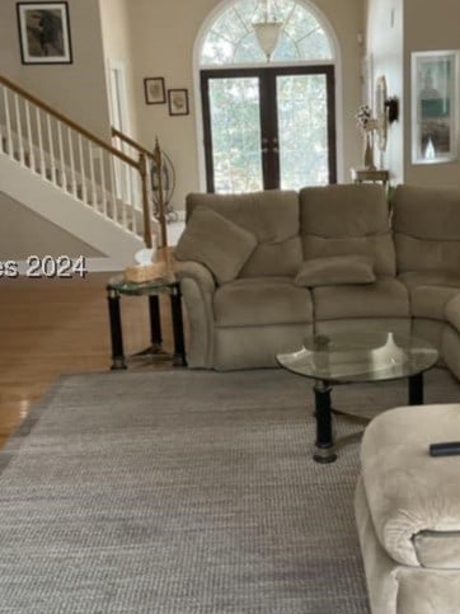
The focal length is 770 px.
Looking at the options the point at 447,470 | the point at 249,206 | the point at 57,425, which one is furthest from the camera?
the point at 249,206

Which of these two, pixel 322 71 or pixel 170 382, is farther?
pixel 322 71

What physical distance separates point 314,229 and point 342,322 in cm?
87

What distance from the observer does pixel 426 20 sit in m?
6.97

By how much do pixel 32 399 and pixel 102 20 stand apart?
5200 millimetres

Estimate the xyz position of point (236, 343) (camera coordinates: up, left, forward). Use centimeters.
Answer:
(-20, -4, 432)

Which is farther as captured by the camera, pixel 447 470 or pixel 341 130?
pixel 341 130

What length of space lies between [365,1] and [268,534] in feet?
27.6

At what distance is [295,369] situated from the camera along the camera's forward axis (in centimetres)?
326

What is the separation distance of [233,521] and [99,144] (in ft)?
16.5

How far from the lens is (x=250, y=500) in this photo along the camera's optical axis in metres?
2.99

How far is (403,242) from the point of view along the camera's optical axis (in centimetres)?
484

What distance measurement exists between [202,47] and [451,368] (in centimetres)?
734

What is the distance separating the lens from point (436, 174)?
735 centimetres

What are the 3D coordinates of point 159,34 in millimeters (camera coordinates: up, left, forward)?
(3550, 920, 10013)

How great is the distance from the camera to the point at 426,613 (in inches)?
79.3

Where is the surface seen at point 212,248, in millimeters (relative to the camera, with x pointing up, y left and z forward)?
(342, 99, 4510)

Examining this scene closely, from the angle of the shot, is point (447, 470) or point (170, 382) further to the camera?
point (170, 382)

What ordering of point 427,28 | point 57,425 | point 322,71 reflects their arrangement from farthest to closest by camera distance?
point 322,71 → point 427,28 → point 57,425

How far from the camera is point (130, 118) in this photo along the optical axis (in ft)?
31.7

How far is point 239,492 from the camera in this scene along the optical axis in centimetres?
305

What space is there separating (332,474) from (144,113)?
26.1 feet

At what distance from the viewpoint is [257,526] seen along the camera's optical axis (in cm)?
281
